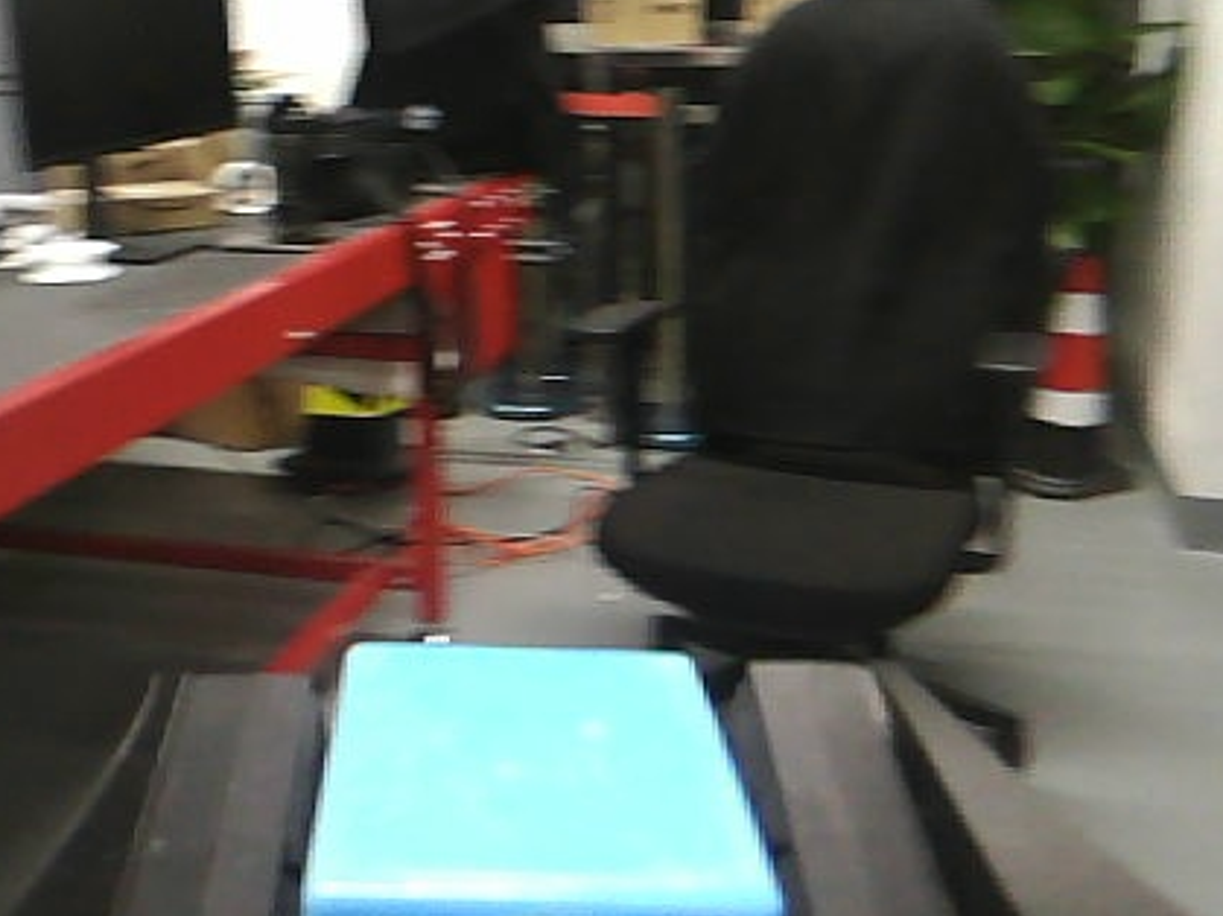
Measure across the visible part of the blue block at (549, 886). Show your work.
Physical size ≈ 2.8 cm
Edge pixels: (302, 886), (783, 886)
Apparent size = 783 - 302 = 481 px
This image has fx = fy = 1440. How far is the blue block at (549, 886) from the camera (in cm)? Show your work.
Distance from the camera = focal length * physical size / apparent size = 1440 * 2.8 / 481 = 8.4 cm
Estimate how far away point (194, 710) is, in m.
0.102
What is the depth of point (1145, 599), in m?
2.488
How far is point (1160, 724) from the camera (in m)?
2.122
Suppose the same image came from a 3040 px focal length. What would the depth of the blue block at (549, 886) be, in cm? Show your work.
Distance from the camera = focal length * physical size / apparent size = 3040 * 2.8 / 481 = 17.7 cm
